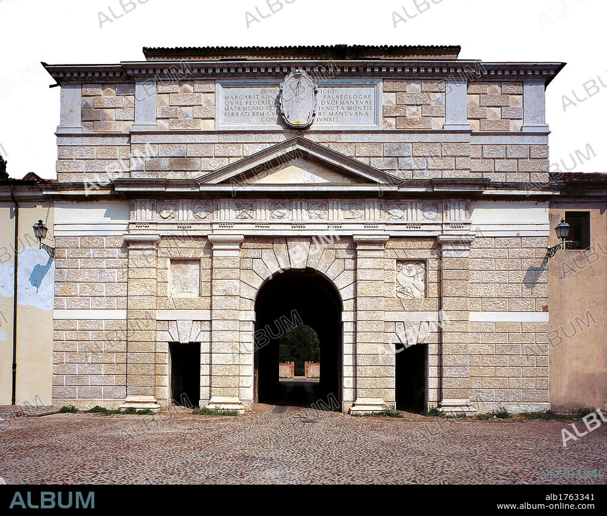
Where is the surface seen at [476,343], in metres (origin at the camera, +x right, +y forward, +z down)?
(4.81, 14.80, 2.38)

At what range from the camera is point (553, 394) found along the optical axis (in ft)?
48.6

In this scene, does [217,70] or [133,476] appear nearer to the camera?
[133,476]

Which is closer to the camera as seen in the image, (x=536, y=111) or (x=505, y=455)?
(x=505, y=455)

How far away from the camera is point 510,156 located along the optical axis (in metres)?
15.3

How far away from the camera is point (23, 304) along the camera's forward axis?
50.5 feet

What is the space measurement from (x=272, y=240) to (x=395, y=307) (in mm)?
3903

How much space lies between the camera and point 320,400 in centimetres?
1742

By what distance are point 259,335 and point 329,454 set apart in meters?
9.34

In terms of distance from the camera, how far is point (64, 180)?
50.9ft

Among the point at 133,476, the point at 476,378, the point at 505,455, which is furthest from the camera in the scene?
the point at 476,378

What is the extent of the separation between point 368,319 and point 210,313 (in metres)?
4.41

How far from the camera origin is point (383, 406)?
14383 millimetres

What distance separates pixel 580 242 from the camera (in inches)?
615

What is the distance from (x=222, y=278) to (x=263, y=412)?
3.97m

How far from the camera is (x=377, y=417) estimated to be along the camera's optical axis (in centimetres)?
1406

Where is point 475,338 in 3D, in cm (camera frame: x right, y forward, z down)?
(476, 1481, 224)

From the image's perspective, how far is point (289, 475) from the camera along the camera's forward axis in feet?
27.3

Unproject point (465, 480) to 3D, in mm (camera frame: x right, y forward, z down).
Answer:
(2435, 8016, 3348)

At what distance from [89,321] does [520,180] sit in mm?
12915

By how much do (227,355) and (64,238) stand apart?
5.84m

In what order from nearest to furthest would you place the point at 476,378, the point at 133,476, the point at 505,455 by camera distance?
1. the point at 133,476
2. the point at 505,455
3. the point at 476,378
